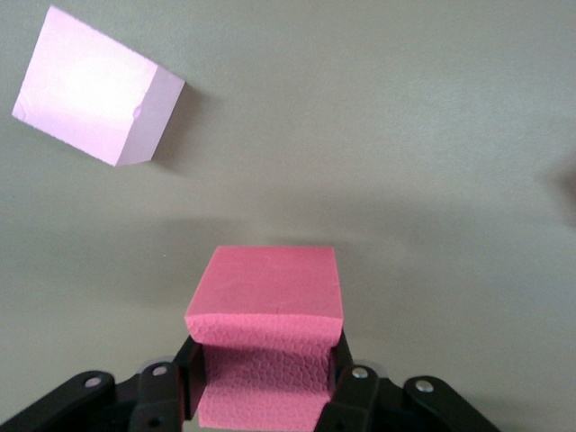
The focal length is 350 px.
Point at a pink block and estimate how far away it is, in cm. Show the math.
Pixel: (91, 92)
Edge pixels: (70, 144), (119, 44)
Span in pixels = √((119 - 70)² + (144 - 44)²) = 111 px
True span ≈ 6.0 cm
Depth = focal length · true span / span in pixels = 350 · 6.0 / 111 = 18.9 cm
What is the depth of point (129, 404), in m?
0.106
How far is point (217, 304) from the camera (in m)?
0.131
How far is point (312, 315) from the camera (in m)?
0.126
